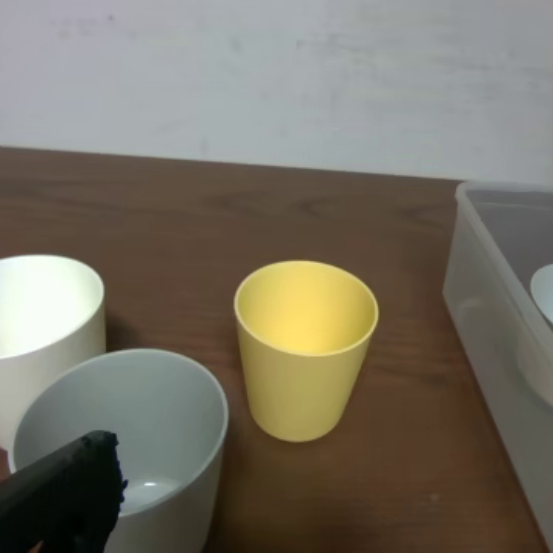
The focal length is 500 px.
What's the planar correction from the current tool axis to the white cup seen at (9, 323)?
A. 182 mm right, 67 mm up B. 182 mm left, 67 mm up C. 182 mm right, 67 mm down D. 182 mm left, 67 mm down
D

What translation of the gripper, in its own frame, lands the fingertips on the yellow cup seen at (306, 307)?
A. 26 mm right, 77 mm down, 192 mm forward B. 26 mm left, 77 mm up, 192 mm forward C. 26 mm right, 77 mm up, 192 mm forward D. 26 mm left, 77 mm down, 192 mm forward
D

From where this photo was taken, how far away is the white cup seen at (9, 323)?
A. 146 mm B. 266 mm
B

